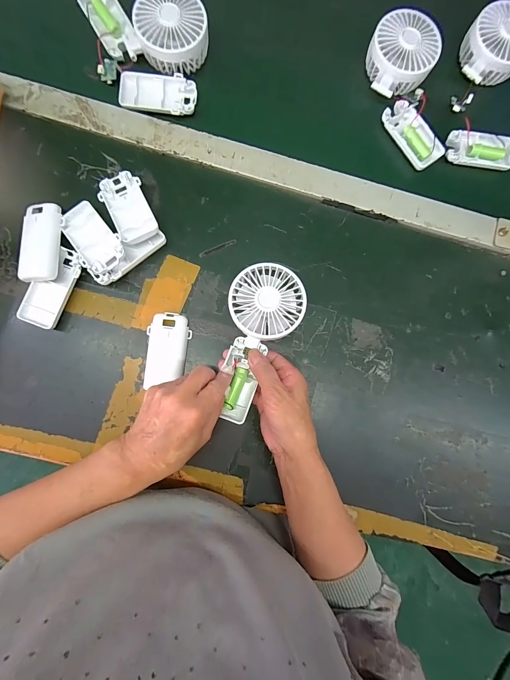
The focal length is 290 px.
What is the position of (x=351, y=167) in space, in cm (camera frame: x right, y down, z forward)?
(15.2, -27.1, 46.2)

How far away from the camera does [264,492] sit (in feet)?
1.147

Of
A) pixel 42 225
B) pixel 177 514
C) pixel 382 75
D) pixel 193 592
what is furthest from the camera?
pixel 382 75

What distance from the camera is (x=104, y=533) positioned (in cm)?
24.2

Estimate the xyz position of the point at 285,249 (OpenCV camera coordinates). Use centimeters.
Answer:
(4.0, -12.0, 38.6)

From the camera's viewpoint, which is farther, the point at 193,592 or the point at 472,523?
the point at 472,523

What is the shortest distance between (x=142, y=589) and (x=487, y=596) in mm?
476

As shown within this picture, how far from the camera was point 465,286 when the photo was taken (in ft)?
1.309

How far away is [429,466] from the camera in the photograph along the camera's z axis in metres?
0.370

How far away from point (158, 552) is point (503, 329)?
1.585 feet

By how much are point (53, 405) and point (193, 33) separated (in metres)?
0.475

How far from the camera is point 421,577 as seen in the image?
1.056 m

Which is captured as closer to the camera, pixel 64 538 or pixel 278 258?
pixel 64 538

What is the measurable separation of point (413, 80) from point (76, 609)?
63.8cm

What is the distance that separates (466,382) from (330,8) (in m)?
0.533

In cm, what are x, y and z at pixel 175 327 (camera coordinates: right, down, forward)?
(-9.6, -1.5, 35.2)

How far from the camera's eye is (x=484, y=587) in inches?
15.86

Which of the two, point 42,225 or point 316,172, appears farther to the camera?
point 316,172

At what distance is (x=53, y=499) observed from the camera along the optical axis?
25.7 cm

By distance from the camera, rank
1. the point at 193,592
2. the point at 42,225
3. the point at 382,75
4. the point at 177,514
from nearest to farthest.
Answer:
the point at 193,592
the point at 177,514
the point at 42,225
the point at 382,75

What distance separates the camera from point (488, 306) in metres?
0.399

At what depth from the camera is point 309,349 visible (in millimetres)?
375

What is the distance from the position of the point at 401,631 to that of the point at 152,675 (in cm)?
133.3
